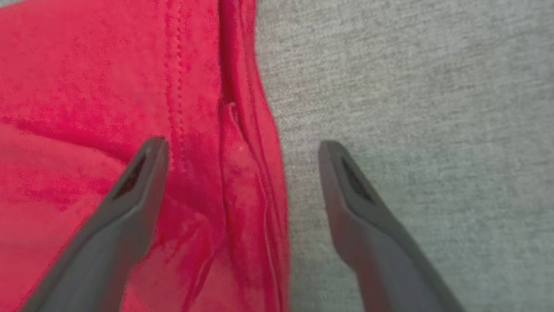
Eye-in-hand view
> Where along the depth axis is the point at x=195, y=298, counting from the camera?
That's 12.1 cm.
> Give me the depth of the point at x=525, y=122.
The point at x=525, y=122 sits about 10.2 cm away.
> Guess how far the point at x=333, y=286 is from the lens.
11.8 cm from the camera.
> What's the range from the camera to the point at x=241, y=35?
10.9 cm or so.
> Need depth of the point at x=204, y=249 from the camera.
Approximately 11.8 cm.
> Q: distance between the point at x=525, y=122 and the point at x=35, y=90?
approx 14.9 cm
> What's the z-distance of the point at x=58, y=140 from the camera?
I'd estimate 12.3 cm.
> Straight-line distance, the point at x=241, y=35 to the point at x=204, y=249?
Around 6.6 cm.
